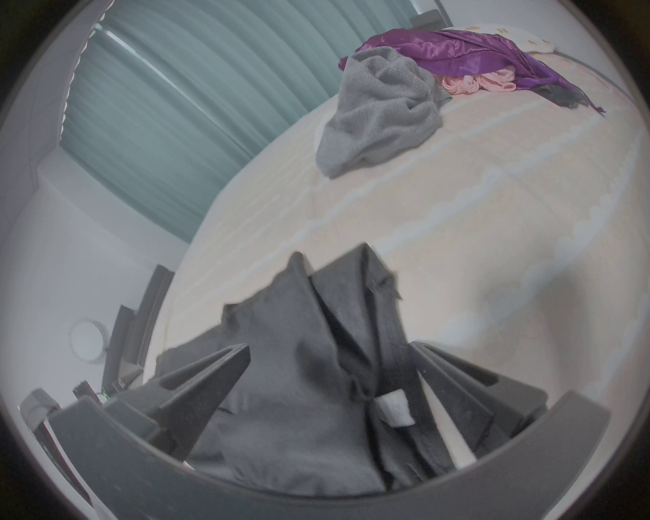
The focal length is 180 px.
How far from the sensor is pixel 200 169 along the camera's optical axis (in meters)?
1.321

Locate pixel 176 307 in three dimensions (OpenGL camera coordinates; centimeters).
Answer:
(-48.3, -15.6, -45.4)

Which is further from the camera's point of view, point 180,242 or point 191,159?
point 180,242

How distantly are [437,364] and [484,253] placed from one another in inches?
3.04

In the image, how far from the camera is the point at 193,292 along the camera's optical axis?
392 mm

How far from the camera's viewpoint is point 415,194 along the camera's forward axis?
0.140m

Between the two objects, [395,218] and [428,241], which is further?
[395,218]

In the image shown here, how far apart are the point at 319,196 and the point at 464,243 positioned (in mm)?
184

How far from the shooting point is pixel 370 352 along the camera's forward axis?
10.0 centimetres

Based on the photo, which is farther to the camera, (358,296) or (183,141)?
(183,141)

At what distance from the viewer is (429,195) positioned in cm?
13.0

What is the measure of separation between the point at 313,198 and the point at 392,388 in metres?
0.229

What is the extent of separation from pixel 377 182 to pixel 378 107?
0.265ft

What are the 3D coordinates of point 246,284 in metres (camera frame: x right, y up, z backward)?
(-0.111, -0.035, -0.235)

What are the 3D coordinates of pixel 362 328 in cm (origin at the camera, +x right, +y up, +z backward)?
(2.5, -4.5, -11.0)

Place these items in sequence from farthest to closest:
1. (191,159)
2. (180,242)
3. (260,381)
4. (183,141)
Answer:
(180,242), (191,159), (183,141), (260,381)

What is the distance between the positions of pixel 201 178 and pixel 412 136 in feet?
6.282

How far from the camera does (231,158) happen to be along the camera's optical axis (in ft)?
4.205

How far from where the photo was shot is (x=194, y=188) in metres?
1.468

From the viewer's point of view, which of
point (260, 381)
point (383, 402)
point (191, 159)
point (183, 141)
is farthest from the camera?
point (191, 159)

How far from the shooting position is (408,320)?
100 mm

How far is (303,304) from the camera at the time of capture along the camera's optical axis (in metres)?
0.147

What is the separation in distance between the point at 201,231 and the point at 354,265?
3.118 feet
